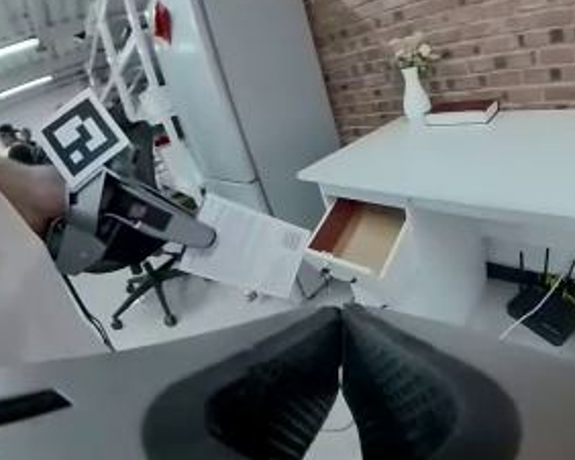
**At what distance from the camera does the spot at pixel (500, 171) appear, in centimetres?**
58.4

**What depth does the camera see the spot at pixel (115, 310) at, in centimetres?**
206.9

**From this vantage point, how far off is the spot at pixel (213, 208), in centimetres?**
33.6

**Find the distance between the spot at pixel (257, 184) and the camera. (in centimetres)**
128.8

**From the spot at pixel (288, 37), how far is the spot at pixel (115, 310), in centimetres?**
203.4

